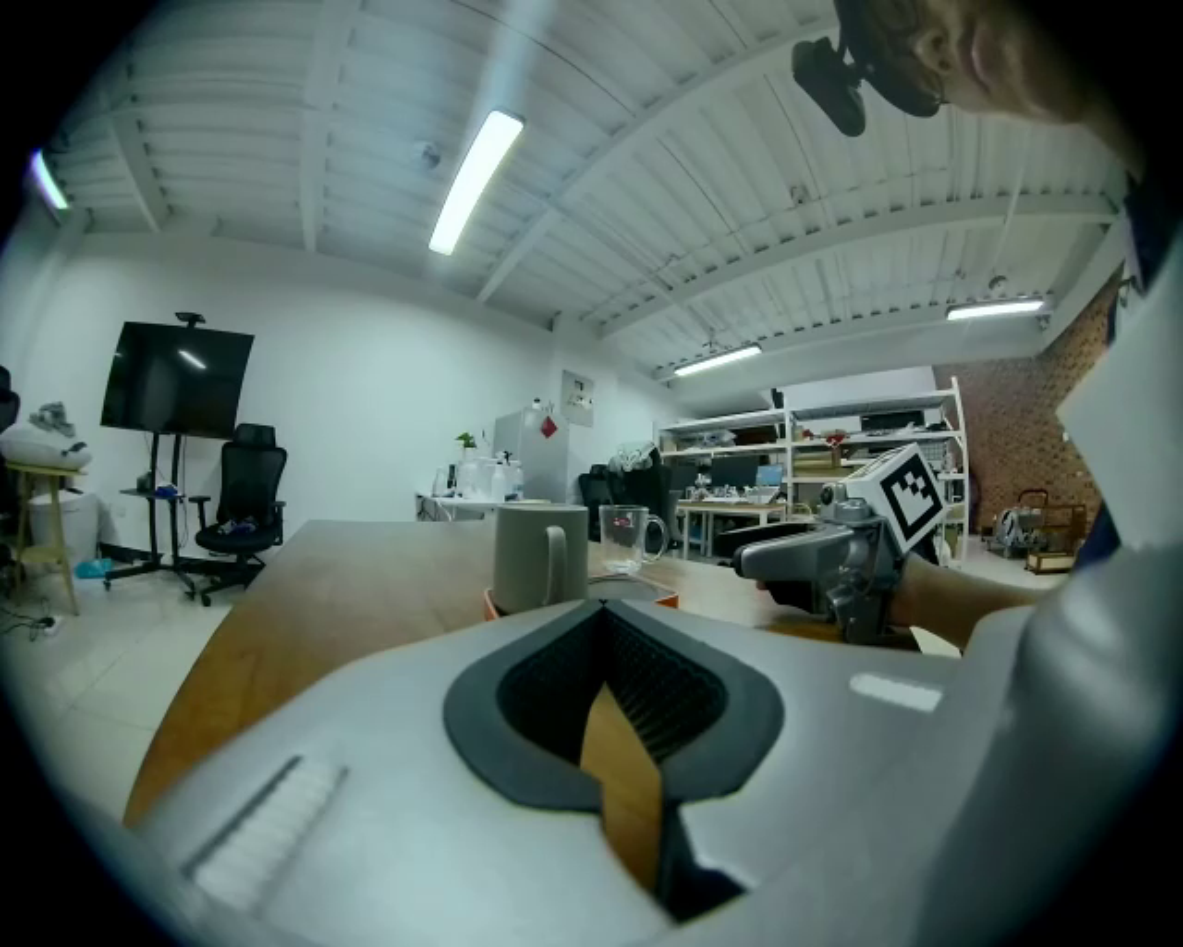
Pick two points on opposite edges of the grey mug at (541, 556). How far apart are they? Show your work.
Physical span ≈ 7.5 cm
Edge pixels: (494, 556), (586, 556)
Span in pixels = 586 − 494 = 92 px
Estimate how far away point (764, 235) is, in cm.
174.6
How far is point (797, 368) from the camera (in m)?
3.443
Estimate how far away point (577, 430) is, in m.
3.262
